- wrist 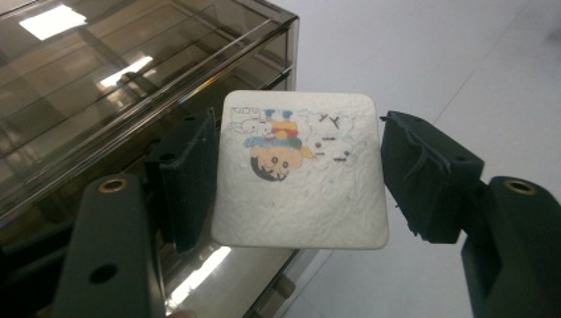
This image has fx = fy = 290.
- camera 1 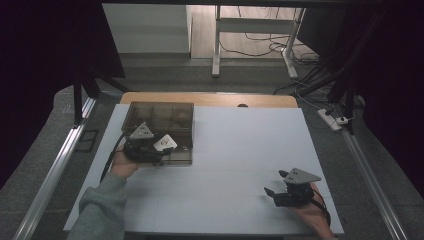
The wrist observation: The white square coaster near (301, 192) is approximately 5.1 cm in width.
